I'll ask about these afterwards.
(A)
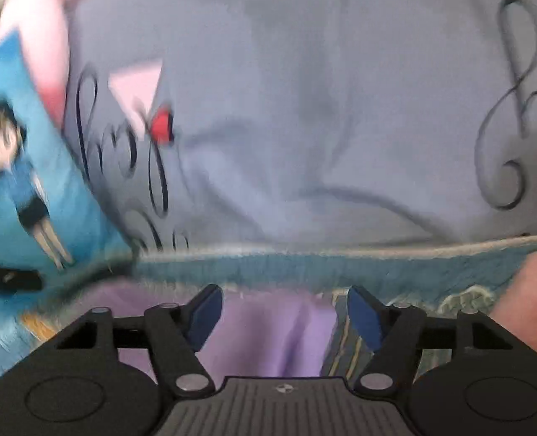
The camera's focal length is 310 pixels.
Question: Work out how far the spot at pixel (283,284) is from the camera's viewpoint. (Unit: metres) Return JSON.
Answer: {"estimate_m": 0.347}

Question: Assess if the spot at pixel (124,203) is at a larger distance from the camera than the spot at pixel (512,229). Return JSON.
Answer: {"estimate": true}

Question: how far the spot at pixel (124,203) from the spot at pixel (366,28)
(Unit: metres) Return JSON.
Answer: {"estimate_m": 0.407}

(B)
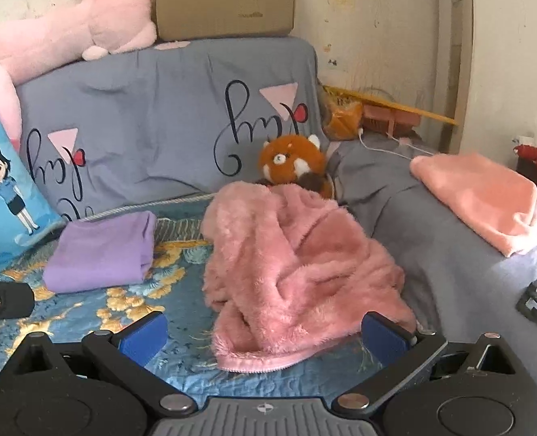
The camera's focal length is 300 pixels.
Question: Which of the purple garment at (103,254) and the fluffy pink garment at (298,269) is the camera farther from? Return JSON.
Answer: {"estimate": "purple garment"}

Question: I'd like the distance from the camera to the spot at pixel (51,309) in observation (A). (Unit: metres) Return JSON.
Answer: {"estimate_m": 0.405}

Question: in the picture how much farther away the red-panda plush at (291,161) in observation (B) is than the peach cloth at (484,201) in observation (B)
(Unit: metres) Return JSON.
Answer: {"estimate_m": 0.237}

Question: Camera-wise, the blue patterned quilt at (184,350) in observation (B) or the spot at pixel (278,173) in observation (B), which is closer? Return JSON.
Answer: {"estimate": "blue patterned quilt at (184,350) in observation (B)"}

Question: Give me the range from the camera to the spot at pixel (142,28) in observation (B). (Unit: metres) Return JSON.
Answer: {"estimate_m": 0.625}

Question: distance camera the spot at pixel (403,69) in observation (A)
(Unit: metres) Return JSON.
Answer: {"estimate_m": 0.262}

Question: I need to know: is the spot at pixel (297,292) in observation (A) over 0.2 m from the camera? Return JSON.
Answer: {"estimate": true}

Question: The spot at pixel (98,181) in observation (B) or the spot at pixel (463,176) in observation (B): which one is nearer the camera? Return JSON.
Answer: {"estimate": "spot at pixel (463,176) in observation (B)"}

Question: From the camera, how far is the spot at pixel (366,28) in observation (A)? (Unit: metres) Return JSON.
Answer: {"estimate_m": 0.257}

